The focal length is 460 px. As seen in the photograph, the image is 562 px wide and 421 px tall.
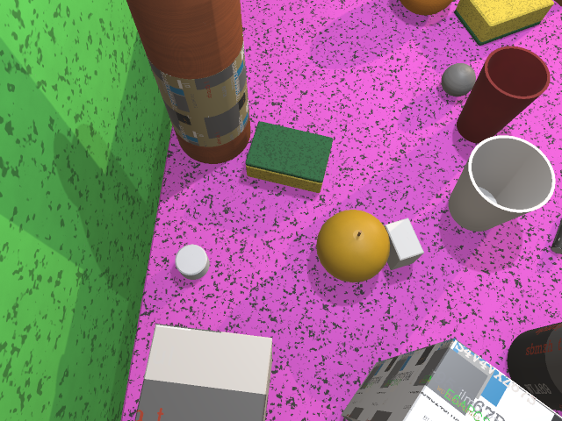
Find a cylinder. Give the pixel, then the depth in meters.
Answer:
[192, 261], 0.467 meters

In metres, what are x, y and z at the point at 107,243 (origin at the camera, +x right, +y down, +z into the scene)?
(-0.226, 0.043, 0.597)

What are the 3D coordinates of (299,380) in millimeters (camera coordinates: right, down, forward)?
(18, 166, 448)

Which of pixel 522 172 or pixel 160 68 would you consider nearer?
pixel 160 68

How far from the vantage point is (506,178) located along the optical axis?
0.49m

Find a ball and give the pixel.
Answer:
[458, 80]

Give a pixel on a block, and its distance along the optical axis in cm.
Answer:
[402, 244], 45.8 cm

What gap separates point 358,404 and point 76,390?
0.34m

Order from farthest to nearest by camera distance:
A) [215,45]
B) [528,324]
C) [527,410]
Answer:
[528,324] > [215,45] > [527,410]

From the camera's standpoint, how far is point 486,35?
1.933ft

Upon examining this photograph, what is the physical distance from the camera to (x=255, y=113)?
0.56m

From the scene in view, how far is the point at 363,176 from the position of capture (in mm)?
532

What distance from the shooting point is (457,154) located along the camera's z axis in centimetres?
54.5

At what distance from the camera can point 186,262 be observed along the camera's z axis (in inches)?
18.38

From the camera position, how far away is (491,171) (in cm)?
49.9

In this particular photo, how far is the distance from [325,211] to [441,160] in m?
0.15

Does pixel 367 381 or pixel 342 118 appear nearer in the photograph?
pixel 367 381

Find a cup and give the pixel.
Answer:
[502, 181]

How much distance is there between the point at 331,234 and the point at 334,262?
27 mm

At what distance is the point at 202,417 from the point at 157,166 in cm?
60.8

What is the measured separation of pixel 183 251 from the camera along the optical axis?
47.1cm
